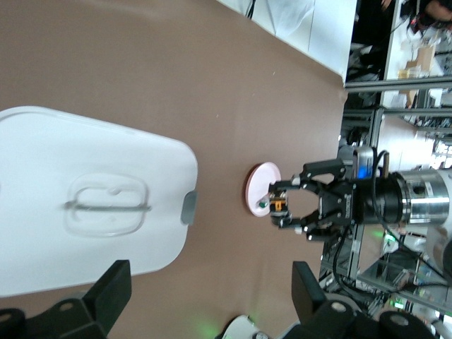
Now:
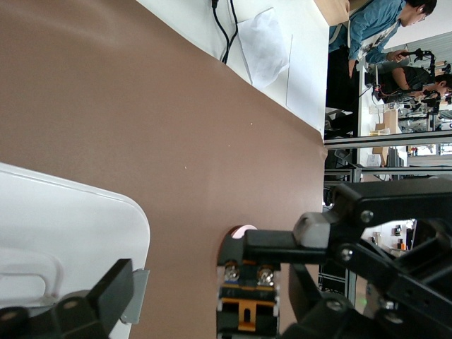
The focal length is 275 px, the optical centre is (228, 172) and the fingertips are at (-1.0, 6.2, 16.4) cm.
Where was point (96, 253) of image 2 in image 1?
[165, 179]
